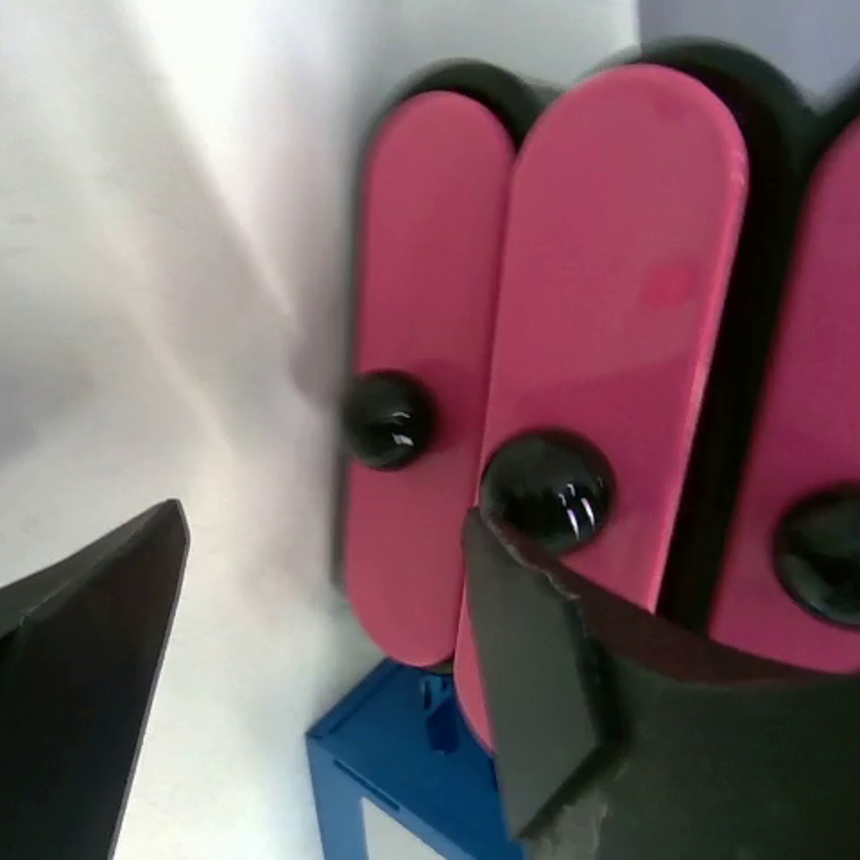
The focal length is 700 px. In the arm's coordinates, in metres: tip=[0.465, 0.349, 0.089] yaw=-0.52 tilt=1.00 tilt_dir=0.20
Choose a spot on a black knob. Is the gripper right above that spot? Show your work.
Black knob: at (850, 545)
Going straight down, the gripper lands at: (149, 454)
Error right in the picture: about 0.061 m
Error up in the picture: about 0.000 m
Picture right, in the arm's axes = (cos(yaw), sin(yaw)) = (cos(-0.52), sin(-0.52)) = (0.868, -0.497)
Picture up, in the arm's axes = (-sin(yaw), cos(yaw)) = (0.497, 0.868)
Move = error right * picture right + error up * picture up = 0.061 * (0.868, -0.497) + 0.000 * (0.497, 0.868) = (0.053, -0.030) m
Target = tip + move = (0.465, 0.349) + (0.053, -0.030) = (0.518, 0.319) m
Distance to move = sqrt(0.053^2 + (-0.030)^2) = 0.061 m
Lined up (within 0.02 m)? 0.061 >= 0.02, so no
